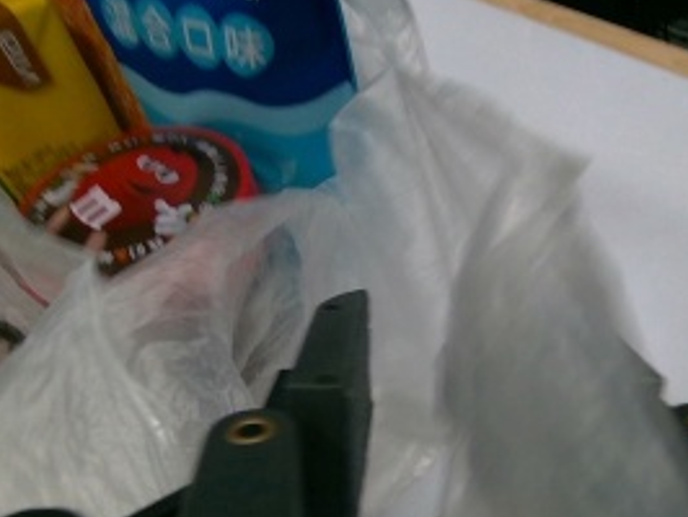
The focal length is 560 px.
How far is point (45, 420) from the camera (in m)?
0.11
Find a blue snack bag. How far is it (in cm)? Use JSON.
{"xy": [234, 52], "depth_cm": 15.0}
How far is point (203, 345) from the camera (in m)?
0.12
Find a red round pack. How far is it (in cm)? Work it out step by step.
Position in the image: (128, 195)
Endpoints: (61, 234), (231, 139)
Size in the image = √((231 − 61)² + (234 − 139)²) = 195 px
True size ≈ 5.2 cm
Depth = focal length × true size / size in the image = 560 × 5.2 / 195 = 14.9 cm
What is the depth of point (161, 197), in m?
0.15
